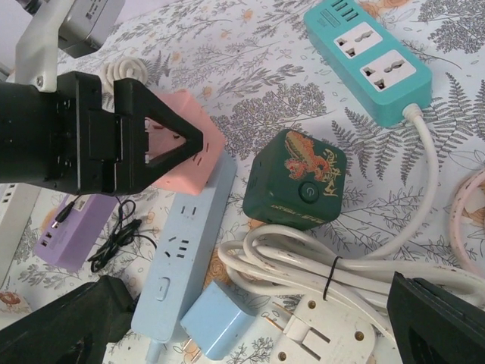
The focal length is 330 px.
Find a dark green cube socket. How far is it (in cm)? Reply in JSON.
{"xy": [298, 174], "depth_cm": 22.0}
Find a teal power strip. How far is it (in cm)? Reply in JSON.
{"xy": [387, 77], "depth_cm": 26.7}
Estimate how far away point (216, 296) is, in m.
0.249
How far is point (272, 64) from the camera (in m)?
0.376
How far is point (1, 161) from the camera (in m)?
0.163
